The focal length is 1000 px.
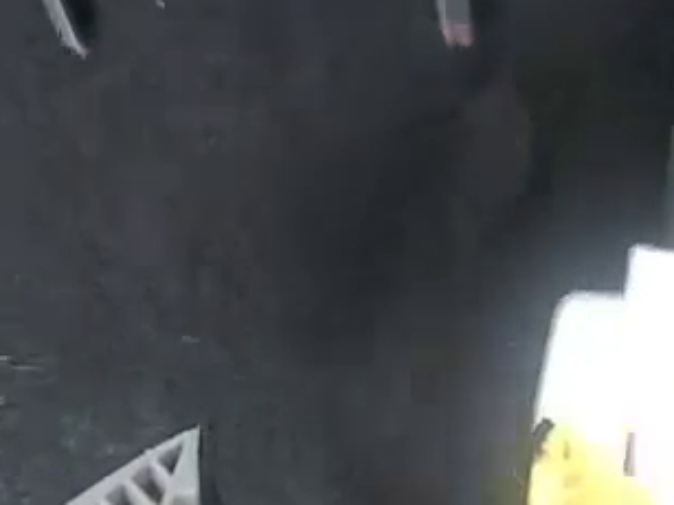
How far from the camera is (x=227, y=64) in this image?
0.467ft

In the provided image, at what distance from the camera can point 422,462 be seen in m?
0.151

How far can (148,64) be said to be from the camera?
0.468ft

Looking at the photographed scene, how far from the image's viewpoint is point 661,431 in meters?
0.132

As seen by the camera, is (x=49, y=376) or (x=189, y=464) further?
(x=49, y=376)

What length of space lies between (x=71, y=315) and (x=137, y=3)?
0.046m

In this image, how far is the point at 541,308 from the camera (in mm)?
146

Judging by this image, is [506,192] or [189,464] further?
[506,192]

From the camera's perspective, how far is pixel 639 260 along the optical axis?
14.0cm

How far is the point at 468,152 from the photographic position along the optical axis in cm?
14.3

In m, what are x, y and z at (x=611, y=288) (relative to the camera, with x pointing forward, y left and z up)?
(0.145, -0.039, -0.005)

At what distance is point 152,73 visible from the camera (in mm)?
143

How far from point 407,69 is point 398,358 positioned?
0.137ft

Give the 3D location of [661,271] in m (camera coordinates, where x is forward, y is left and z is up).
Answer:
(0.138, -0.045, -0.003)

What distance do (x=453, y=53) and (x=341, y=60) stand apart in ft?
0.051

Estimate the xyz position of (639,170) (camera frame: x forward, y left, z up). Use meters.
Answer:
(0.143, -0.042, 0.011)

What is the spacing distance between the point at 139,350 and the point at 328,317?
2.9cm

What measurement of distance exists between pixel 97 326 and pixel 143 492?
0.147 ft

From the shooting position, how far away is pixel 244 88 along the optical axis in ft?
0.468
